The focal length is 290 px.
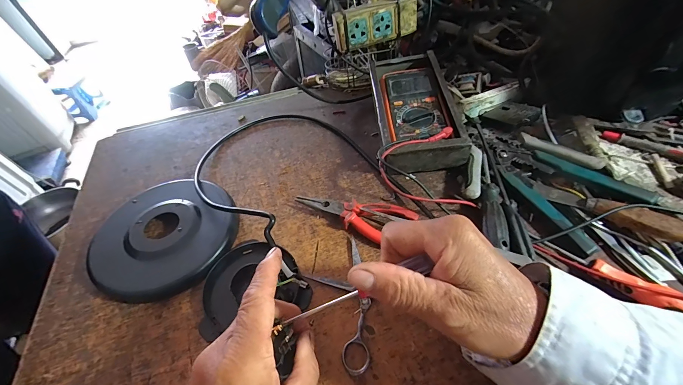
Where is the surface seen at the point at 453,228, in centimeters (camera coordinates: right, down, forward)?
(6.8, 2.2, 17.5)

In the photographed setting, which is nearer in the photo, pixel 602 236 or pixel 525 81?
pixel 602 236

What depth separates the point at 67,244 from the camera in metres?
0.346

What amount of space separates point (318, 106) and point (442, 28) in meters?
0.254

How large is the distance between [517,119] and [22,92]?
2401mm

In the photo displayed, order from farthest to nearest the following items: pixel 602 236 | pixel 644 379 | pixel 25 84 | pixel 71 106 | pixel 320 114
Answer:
pixel 71 106, pixel 25 84, pixel 320 114, pixel 602 236, pixel 644 379

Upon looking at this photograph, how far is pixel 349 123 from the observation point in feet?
1.606

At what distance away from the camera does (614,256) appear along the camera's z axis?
0.310 metres

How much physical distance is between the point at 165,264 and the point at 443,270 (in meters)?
0.283

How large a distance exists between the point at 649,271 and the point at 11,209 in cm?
97.4

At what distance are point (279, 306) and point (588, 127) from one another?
0.435m

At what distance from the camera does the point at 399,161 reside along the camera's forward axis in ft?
1.236

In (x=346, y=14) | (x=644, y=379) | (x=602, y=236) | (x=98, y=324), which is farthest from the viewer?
(x=346, y=14)

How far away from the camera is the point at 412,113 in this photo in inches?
16.25

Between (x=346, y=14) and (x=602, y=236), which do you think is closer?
(x=602, y=236)

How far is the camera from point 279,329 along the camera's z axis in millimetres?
216

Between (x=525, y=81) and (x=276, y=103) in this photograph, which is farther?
(x=276, y=103)

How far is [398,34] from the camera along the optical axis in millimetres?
478

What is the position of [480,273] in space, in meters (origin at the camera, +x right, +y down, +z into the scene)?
(0.080, 0.047, 0.167)

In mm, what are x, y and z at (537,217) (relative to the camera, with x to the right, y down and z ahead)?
(230, 29, 338)

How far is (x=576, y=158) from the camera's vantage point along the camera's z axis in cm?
36.0

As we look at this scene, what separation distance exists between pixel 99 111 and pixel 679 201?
9.530 feet

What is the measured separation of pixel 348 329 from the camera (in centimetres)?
27.2
